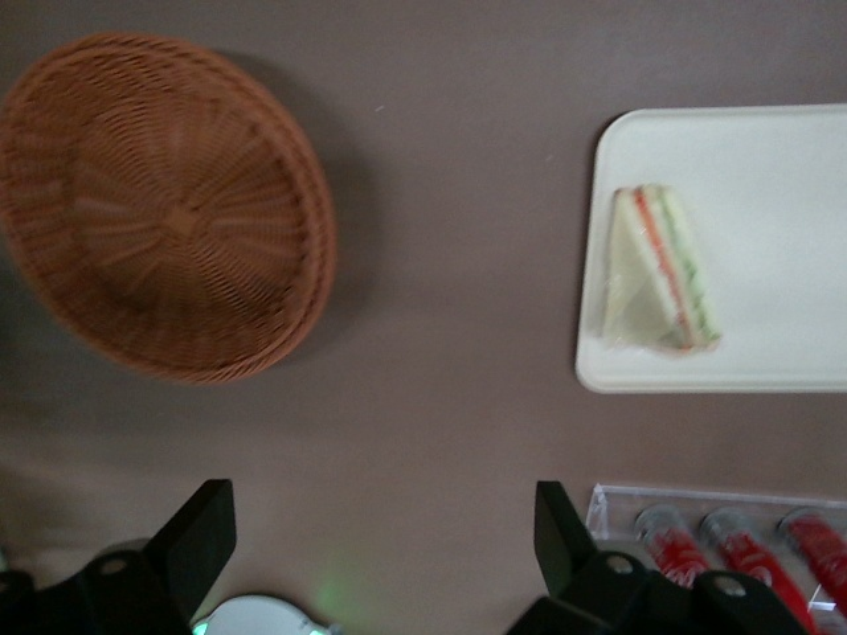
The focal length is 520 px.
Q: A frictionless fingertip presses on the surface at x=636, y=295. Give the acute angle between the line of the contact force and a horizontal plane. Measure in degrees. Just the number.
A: 6
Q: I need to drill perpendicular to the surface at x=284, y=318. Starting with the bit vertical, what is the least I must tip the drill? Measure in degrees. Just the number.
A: 63
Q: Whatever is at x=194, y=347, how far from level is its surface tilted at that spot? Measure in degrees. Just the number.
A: 54
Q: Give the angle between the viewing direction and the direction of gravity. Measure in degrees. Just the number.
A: 23
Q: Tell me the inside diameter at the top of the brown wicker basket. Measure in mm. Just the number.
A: 269
